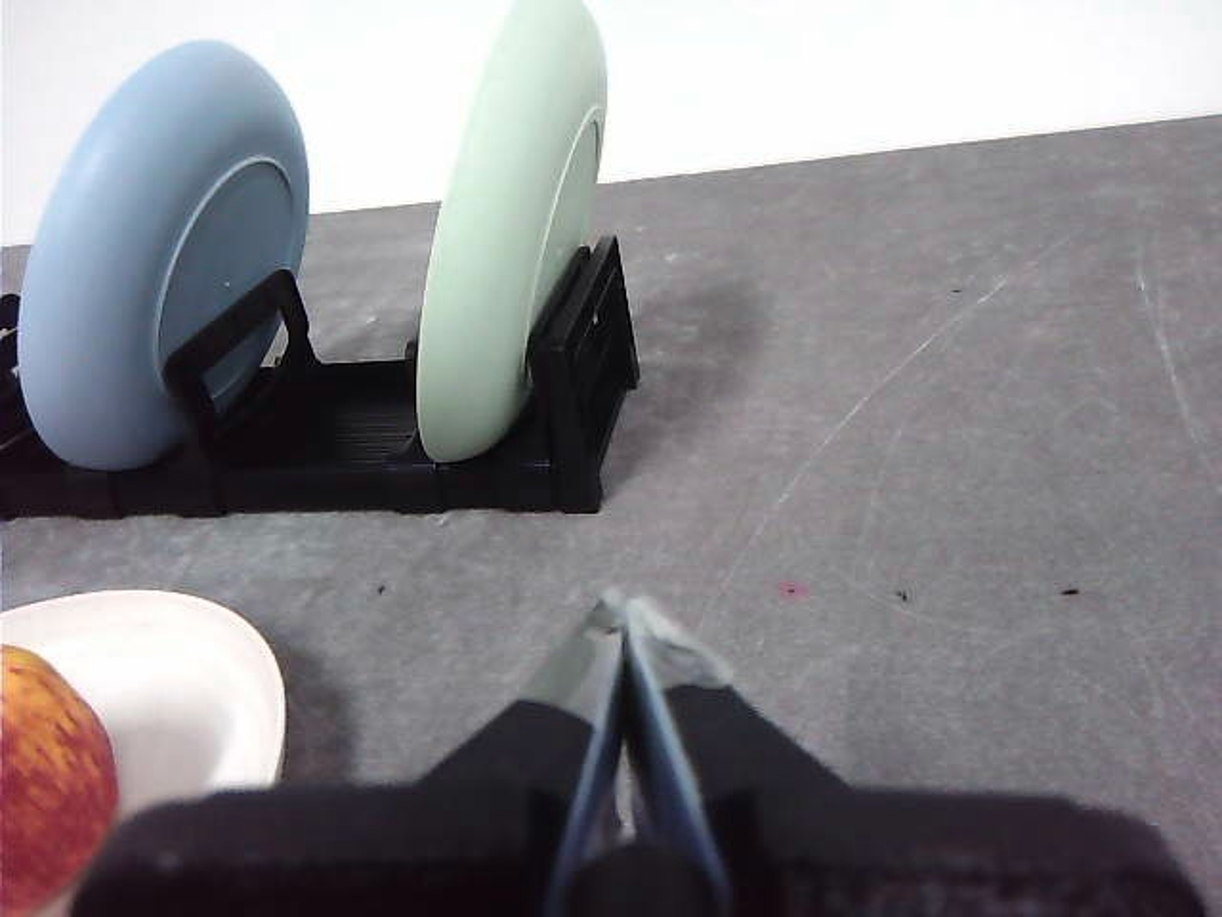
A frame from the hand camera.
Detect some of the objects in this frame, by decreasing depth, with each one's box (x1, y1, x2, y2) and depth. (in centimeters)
1. black dish rack: [0, 237, 640, 518]; 44.4 cm
2. white plate: [19, 42, 307, 470]; 33.0 cm
3. white plate: [0, 590, 284, 818]; 29.2 cm
4. white plate: [416, 0, 607, 460]; 28.0 cm
5. red yellow apple: [0, 646, 118, 917]; 22.6 cm

